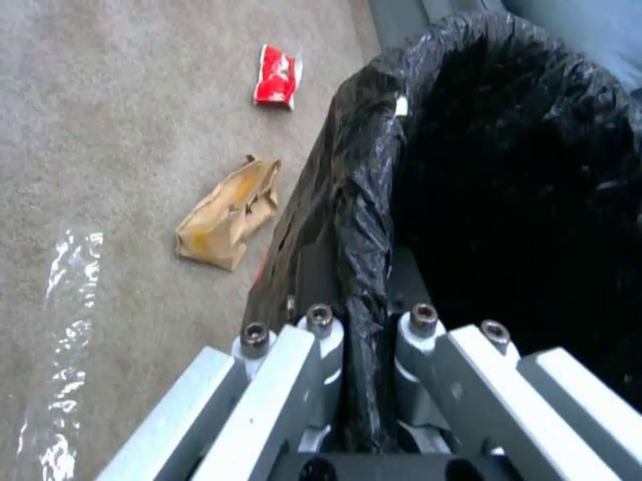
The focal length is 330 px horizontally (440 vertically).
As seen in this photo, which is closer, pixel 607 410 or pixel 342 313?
pixel 607 410

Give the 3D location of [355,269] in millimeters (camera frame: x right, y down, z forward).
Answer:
(10, 7, 96)

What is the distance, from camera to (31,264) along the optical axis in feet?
1.120

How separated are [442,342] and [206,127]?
54.9 centimetres

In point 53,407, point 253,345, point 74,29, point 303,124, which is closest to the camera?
point 253,345

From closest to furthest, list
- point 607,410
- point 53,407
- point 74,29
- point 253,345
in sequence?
point 607,410 → point 253,345 → point 53,407 → point 74,29

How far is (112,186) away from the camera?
0.422 m

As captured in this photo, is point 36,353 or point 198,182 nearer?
point 36,353

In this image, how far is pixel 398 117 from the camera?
0.358ft

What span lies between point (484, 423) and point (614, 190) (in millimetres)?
202

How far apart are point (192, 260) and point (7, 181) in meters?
0.204

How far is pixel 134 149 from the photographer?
46.1cm

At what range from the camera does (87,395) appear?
0.329 m

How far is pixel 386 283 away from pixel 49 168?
1.490 ft

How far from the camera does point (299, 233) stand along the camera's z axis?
0.134m

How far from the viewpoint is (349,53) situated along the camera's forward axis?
3.288 ft

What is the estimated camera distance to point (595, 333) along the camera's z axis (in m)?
0.213

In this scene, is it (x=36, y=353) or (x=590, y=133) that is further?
(x=36, y=353)

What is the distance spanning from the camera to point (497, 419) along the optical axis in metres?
0.063

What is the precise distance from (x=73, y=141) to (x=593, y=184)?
0.536 meters

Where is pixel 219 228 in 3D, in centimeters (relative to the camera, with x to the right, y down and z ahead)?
(-14.1, -1.2, 45.1)

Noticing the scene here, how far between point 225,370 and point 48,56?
1.773ft

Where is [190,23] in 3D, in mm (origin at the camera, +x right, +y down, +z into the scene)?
(-254, -313, 627)
